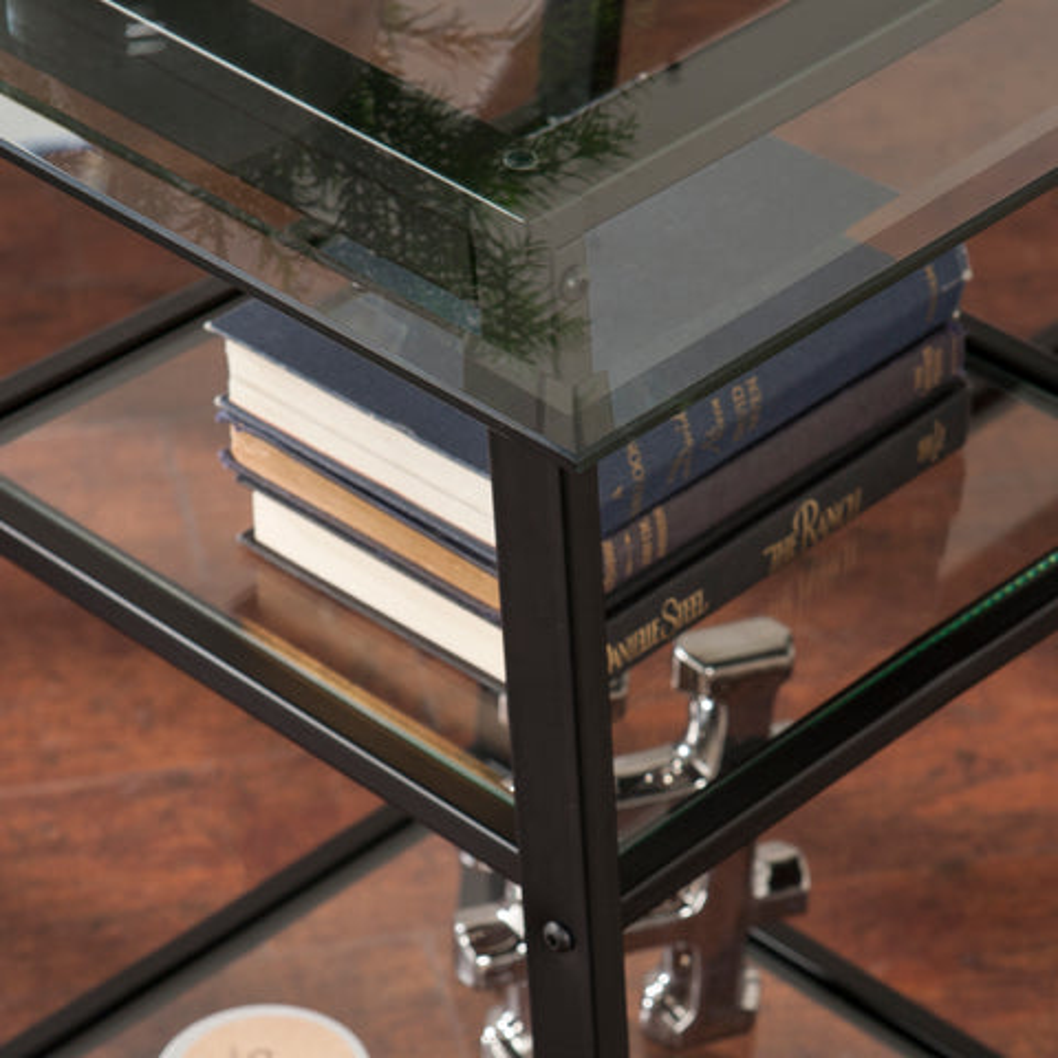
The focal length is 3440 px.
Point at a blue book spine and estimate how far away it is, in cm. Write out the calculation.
Position in the image: (776, 389)
Edge pixels: (600, 503), (966, 270)
Size in the image = √((966 − 600)² + (503 − 270)²) = 434 px
Physical size ≈ 16.1 cm
Depth = focal length × physical size ÷ size in the image = 3440 × 16.1 ÷ 434 = 127.6 cm
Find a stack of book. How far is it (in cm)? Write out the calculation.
Position in the image: (660, 492)
Edge pixels: (256, 505), (964, 433)
Size in the image = √((964 − 256)² + (505 − 433)²) = 712 px
Physical size ≈ 26.3 cm
Depth = focal length × physical size ÷ size in the image = 3440 × 26.3 ÷ 712 = 127.1 cm
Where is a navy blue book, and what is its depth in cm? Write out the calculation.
Position in the image: (455, 439)
Edge pixels: (236, 413), (951, 314)
Size in the image = √((951 − 236)² + (413 − 314)²) = 722 px
Physical size ≈ 26.4 cm
Depth = focal length × physical size ÷ size in the image = 3440 × 26.4 ÷ 722 = 125.8 cm
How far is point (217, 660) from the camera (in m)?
1.276
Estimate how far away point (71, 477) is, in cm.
138.6
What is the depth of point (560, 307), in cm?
103.6
